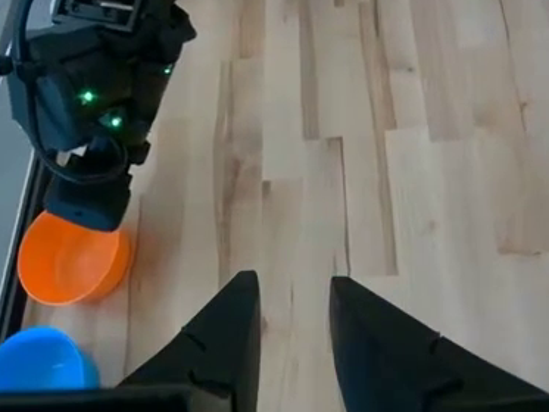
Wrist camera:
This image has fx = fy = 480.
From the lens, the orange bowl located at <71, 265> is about 0.524 m away.
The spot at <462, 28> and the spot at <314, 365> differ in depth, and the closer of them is the spot at <314, 365>.
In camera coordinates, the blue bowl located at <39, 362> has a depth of 0.471 m.
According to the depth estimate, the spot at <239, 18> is 0.620 m from the camera.
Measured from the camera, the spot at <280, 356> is 0.438 m away.
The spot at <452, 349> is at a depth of 0.072 m.
